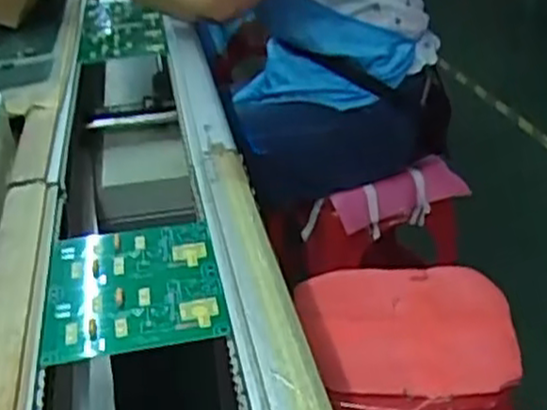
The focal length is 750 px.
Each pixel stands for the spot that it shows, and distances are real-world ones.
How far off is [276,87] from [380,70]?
179mm

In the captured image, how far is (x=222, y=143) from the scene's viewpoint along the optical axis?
791 millimetres

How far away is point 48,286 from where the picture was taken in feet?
1.981

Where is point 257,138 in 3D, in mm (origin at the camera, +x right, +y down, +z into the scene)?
(-25, -106, 1204)

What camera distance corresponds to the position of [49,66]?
1.051 meters

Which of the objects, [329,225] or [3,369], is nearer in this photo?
[3,369]

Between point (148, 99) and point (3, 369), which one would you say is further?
point (148, 99)

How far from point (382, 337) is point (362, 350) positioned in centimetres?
4.3

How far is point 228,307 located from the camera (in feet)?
1.841

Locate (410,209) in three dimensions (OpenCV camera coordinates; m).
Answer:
(0.232, 0.007, 1.266)

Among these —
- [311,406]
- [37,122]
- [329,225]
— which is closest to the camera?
[311,406]

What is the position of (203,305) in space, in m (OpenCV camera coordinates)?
(-0.053, 0.076, 0.571)

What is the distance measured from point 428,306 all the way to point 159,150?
16.27 inches

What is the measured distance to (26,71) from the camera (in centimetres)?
107.8

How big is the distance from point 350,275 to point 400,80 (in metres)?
0.338

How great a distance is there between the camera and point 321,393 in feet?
1.530

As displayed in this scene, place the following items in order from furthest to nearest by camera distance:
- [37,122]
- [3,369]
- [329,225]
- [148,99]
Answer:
1. [329,225]
2. [148,99]
3. [37,122]
4. [3,369]

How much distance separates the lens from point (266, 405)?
1.538ft

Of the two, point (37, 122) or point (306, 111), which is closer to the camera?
point (37, 122)

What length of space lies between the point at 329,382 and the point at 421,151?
0.686 meters

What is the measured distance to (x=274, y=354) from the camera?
50.9 centimetres

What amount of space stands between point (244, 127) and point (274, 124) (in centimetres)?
4.9

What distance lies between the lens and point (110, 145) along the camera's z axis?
1040 millimetres
